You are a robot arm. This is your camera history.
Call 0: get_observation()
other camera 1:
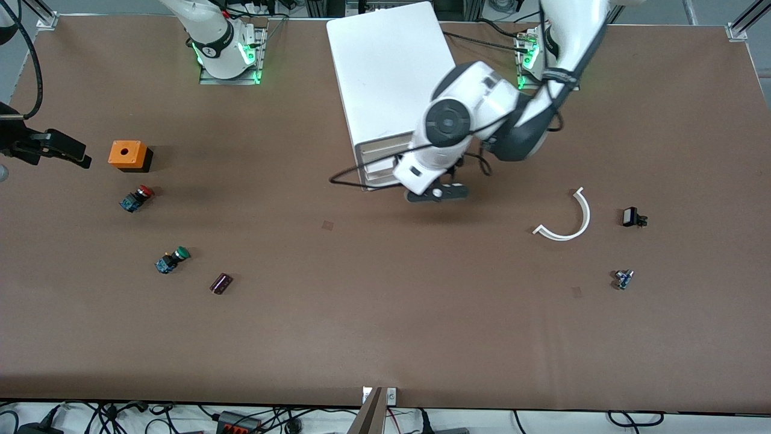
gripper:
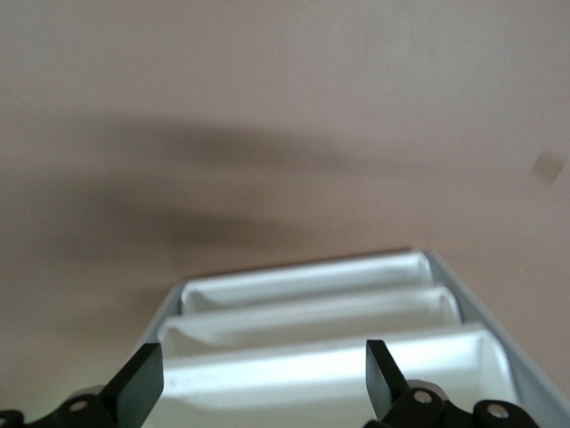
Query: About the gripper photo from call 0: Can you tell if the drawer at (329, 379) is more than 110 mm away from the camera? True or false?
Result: True
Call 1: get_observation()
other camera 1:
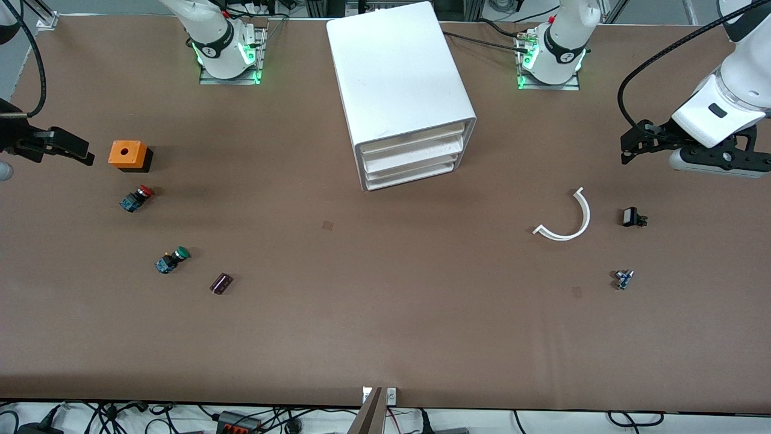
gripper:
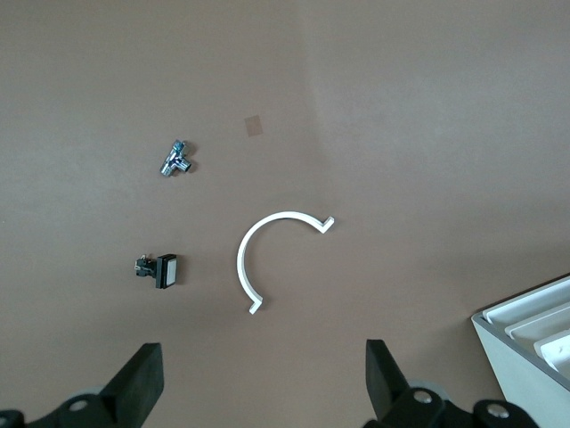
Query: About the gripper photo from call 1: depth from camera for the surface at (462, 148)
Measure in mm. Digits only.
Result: 539
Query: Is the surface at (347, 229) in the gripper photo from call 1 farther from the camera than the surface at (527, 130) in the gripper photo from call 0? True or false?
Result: True
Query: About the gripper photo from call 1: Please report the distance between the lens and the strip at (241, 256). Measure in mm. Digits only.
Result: 546
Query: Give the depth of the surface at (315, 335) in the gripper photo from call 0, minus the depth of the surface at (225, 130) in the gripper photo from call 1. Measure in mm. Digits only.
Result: -240
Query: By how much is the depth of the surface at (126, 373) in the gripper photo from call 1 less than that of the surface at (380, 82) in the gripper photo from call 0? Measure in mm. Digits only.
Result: 190
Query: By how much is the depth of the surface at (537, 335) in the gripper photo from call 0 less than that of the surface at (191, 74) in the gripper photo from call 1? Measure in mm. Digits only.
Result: 130
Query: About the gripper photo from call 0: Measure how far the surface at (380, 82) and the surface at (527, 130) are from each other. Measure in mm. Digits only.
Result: 149
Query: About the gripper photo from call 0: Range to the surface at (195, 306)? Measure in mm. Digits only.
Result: 367
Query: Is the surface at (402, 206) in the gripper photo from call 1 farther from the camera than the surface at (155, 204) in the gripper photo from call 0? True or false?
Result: True
